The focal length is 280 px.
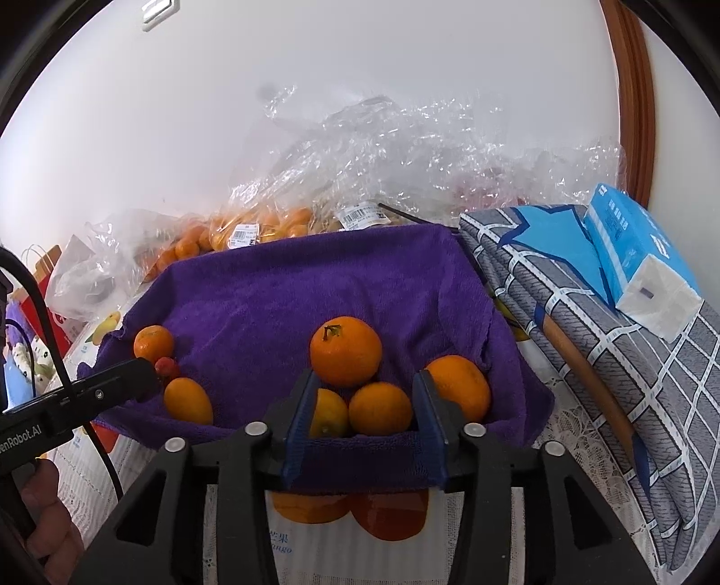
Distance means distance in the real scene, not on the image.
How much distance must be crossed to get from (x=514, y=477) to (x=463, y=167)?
0.35 metres

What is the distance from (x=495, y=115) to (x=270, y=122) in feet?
1.09

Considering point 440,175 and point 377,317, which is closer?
point 377,317

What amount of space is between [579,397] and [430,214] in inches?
9.02

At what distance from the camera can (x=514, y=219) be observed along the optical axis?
0.22m

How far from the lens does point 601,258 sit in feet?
0.60

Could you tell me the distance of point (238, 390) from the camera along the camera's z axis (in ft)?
0.57

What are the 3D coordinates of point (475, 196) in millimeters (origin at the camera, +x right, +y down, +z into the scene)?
(132, -131, 295)

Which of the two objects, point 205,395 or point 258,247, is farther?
point 258,247

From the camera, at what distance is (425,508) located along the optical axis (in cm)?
10.8

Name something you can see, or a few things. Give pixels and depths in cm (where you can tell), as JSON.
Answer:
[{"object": "blue tissue pack", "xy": [638, 264]}, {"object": "grey checked cloth", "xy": [585, 338], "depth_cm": 11.8}, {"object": "bigger orange", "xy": [344, 351], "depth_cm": 14.9}]

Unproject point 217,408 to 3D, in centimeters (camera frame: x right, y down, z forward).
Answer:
(-10.2, 7.0, 16.2)

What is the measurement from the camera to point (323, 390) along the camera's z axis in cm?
13.4

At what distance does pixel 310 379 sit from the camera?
0.11 meters

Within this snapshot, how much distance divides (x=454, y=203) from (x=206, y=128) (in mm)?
405

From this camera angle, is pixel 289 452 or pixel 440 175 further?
pixel 440 175

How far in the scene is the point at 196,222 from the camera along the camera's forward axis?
15.18 inches

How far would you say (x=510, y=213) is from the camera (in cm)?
22.2
